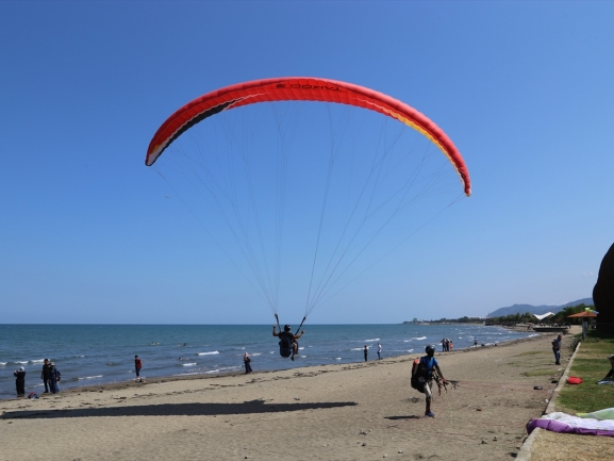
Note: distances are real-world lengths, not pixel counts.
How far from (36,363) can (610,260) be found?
126 feet

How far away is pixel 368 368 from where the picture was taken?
2427 cm

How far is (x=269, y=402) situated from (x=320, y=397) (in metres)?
1.73

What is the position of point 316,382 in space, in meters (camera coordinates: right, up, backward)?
(0.35, -5.68, -18.23)

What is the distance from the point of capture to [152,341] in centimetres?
6957

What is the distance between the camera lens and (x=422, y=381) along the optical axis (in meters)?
8.61

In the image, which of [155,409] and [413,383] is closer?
[413,383]

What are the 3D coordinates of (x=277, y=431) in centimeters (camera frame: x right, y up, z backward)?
(-53, -355, -862)

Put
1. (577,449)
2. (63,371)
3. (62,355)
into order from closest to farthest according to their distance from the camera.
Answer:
(577,449) → (63,371) → (62,355)

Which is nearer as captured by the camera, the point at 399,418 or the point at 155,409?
the point at 399,418

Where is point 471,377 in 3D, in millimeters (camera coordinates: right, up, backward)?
(5508, -4906, -16395)

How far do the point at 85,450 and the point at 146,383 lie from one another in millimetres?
12903

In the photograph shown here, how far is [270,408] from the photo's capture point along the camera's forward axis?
1154 centimetres

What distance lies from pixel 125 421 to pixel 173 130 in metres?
6.52

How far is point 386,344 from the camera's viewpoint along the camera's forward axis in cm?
6078

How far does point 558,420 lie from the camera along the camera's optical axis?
663 centimetres

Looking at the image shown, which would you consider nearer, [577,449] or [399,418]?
[577,449]

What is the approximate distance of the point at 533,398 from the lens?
1037cm

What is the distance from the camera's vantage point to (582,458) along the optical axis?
508 centimetres

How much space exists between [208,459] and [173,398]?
816 cm

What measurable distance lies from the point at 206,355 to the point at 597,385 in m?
34.6

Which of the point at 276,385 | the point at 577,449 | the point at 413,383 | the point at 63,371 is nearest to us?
the point at 577,449

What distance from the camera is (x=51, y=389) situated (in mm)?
17541
